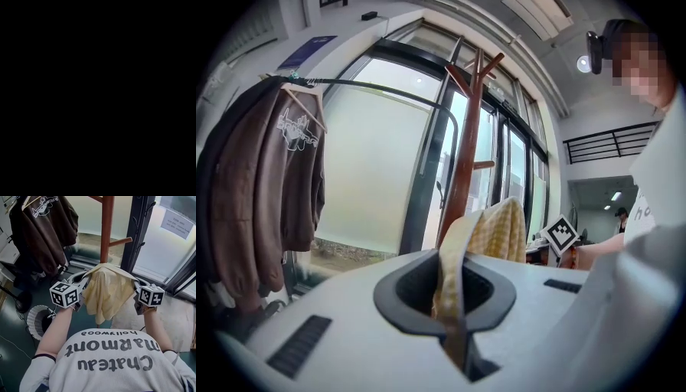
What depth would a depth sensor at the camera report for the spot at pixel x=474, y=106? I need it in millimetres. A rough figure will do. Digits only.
208

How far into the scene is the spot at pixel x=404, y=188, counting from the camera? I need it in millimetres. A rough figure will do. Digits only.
849

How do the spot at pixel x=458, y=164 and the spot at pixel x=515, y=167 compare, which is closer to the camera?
spot at pixel x=458, y=164

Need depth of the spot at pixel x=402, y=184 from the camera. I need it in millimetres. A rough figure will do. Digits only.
843

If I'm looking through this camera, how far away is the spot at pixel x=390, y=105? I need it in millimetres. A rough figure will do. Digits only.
811

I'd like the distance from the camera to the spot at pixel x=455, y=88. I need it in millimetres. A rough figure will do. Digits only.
1054

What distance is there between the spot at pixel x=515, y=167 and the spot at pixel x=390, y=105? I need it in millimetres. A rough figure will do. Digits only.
1630

